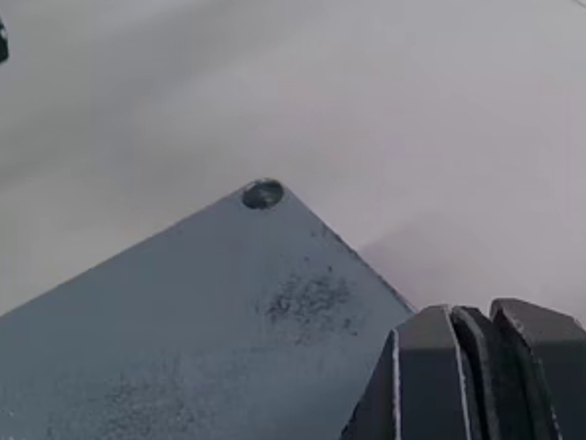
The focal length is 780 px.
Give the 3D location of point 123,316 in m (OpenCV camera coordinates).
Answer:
(-0.028, 0.017, 0.135)

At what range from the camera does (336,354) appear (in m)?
0.122

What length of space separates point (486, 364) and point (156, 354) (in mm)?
69

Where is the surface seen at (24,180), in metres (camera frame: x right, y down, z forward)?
(-0.081, -0.011, 0.253)

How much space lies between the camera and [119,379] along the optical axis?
0.126 metres

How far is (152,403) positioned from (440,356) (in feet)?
0.204

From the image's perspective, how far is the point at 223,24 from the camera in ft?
0.970

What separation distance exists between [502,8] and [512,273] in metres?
0.127

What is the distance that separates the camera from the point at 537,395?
6.6 cm

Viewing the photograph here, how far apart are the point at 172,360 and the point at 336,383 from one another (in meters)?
0.028

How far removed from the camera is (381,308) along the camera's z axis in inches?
4.98

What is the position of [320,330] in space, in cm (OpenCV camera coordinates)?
(0.5, 1.8, 12.6)

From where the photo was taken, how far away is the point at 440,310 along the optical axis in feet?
0.305

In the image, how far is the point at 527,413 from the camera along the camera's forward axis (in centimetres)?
6.6

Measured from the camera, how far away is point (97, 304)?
138 millimetres

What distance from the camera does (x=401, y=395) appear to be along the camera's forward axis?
68mm
